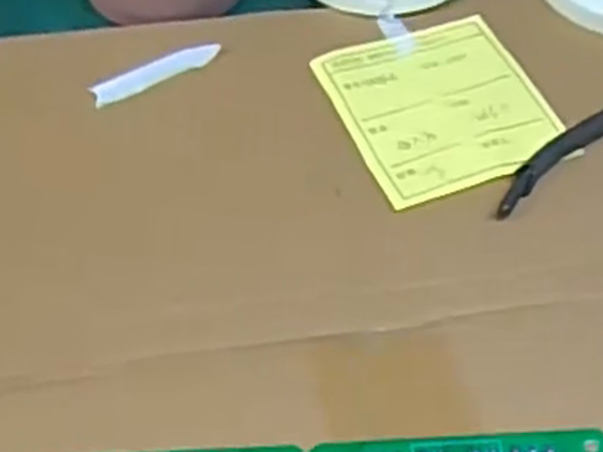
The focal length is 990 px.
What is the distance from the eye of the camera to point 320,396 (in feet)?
1.221

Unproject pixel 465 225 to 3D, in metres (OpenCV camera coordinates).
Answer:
(0.070, 0.000, 0.418)

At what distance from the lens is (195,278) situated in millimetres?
410

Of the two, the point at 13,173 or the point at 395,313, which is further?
the point at 13,173

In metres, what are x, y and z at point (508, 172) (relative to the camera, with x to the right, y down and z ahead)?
(0.092, -0.024, 0.434)

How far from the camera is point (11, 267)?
417 mm

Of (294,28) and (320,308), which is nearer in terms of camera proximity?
(320,308)

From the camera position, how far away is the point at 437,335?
15.05 inches

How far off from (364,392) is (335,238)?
0.076 m

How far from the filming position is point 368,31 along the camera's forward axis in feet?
1.646

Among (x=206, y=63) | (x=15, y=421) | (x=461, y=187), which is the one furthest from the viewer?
(x=206, y=63)

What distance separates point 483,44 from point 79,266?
22.6 cm

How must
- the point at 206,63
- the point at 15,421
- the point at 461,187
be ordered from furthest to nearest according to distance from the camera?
1. the point at 206,63
2. the point at 461,187
3. the point at 15,421

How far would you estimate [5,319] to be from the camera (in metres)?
0.403

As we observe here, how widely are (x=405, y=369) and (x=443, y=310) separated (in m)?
0.031

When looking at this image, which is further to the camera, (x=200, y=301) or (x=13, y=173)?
(x=13, y=173)

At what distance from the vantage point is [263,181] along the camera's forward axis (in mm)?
442

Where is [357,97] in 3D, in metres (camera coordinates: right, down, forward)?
(0.027, -0.061, 0.470)

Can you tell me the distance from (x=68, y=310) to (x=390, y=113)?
17.2cm

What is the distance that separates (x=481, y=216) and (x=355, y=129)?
0.075 meters

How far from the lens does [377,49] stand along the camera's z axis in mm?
492

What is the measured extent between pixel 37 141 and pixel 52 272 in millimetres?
78

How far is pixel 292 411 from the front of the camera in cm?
36.9
